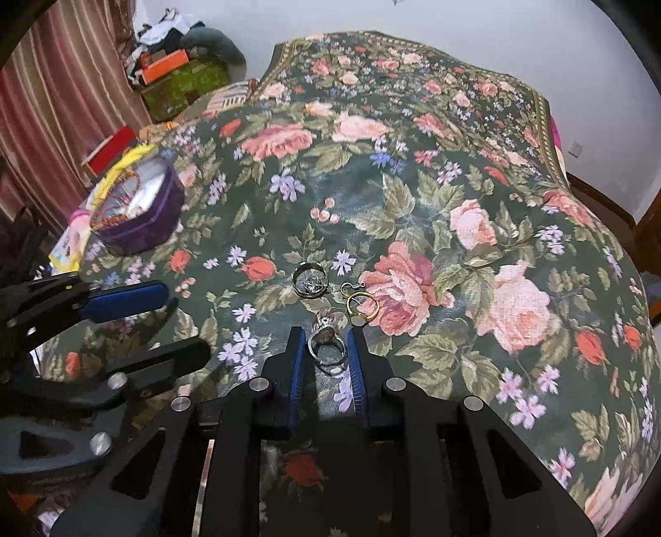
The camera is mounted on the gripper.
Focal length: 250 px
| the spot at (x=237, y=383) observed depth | 12 centimeters |
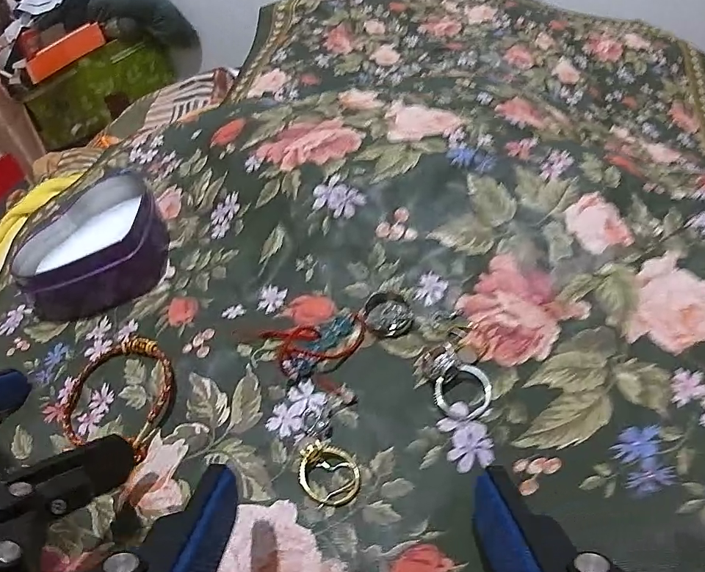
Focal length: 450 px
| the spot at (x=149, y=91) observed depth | 151 centimeters |
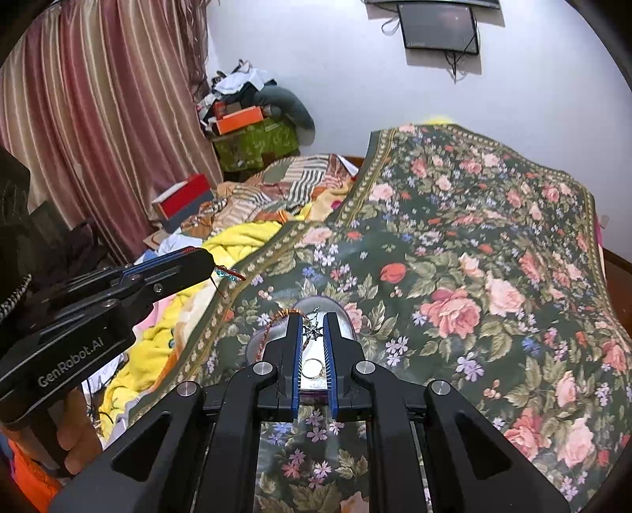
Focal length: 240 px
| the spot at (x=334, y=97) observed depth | 129 centimeters |
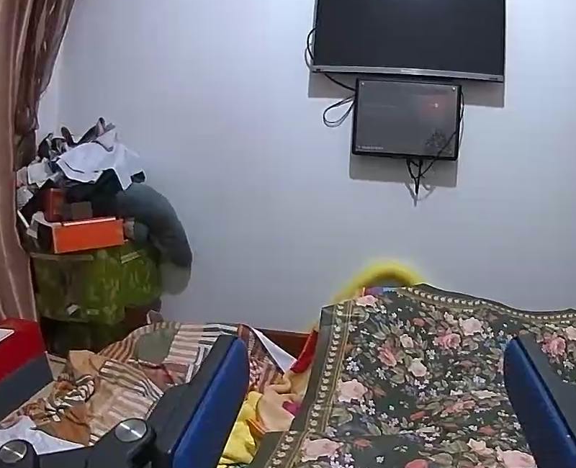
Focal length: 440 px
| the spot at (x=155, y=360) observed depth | 116 centimeters |
